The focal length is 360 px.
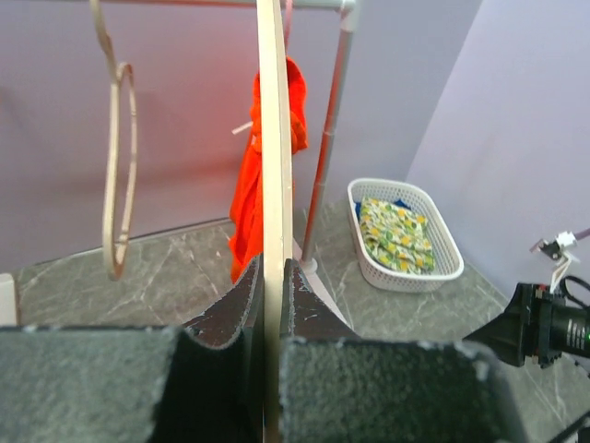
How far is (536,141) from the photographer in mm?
785

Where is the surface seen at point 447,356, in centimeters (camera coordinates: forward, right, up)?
(3.3, 1.4, -1.2)

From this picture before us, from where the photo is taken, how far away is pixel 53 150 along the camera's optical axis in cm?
62.3

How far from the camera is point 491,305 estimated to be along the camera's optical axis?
848mm

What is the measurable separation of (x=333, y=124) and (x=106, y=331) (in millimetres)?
579

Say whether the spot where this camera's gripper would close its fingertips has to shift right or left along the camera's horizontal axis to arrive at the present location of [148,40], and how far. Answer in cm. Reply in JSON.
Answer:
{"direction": "left", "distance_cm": 23.0}

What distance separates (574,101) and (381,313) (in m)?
0.578

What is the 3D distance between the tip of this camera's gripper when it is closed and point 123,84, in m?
0.585

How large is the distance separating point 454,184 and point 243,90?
24.76 inches

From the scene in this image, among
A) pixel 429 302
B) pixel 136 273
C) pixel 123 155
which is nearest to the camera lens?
pixel 123 155

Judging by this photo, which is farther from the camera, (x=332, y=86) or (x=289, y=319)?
(x=332, y=86)

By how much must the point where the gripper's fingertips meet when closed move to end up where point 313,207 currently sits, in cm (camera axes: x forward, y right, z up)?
(55.2, 4.5, 5.0)

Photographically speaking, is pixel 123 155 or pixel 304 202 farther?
pixel 304 202

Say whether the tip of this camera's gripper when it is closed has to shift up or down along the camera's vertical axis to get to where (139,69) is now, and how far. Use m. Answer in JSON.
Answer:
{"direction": "up", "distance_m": 0.279}

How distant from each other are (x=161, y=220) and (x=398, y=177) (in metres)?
0.719

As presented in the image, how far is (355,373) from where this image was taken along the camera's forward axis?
3.2 centimetres

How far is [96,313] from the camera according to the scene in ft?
2.238

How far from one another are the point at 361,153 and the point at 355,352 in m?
0.999

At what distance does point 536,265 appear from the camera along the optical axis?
33.09 inches

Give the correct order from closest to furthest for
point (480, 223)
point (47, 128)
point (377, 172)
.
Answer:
1. point (47, 128)
2. point (480, 223)
3. point (377, 172)

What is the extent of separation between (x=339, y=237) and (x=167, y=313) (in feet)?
1.515

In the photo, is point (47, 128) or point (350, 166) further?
point (350, 166)

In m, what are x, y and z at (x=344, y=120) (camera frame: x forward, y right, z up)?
(0.887, 0.125, 0.254)

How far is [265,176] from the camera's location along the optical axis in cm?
12.4

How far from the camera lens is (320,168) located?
642mm

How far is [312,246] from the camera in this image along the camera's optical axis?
2.556 ft

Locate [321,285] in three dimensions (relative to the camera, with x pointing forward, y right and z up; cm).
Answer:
(79.4, 6.1, -13.6)
